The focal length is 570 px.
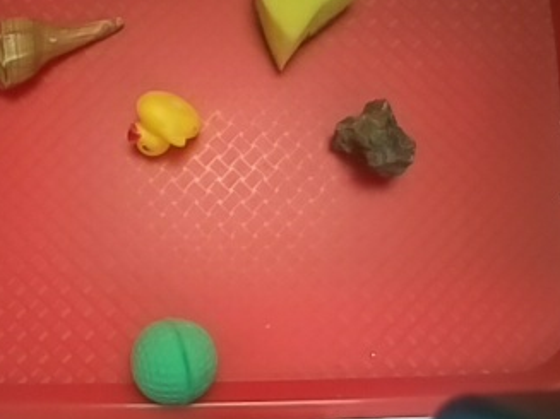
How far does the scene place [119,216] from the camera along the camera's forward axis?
28.5cm

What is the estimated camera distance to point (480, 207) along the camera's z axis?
1.010 ft

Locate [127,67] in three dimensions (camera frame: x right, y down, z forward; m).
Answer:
(-0.079, -0.075, 0.299)

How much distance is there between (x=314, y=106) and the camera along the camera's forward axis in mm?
307

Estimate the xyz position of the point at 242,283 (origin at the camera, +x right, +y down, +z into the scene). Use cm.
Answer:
(-1.9, 3.7, 28.6)

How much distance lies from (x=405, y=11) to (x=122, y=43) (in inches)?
6.02

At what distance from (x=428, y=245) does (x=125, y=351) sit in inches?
6.50

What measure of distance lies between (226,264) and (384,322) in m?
0.09

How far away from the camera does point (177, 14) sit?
308mm

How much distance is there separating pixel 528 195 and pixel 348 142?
0.10m

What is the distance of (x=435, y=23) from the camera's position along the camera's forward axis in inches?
12.76

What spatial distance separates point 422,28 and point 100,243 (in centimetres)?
20.7

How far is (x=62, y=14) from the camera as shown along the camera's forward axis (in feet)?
0.99

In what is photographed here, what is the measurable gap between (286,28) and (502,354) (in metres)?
0.20

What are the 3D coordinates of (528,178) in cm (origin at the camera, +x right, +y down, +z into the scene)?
(13.2, -1.7, 31.4)

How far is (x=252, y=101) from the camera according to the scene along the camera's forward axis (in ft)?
1.00

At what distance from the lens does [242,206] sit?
0.961 feet

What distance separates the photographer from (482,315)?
0.975ft
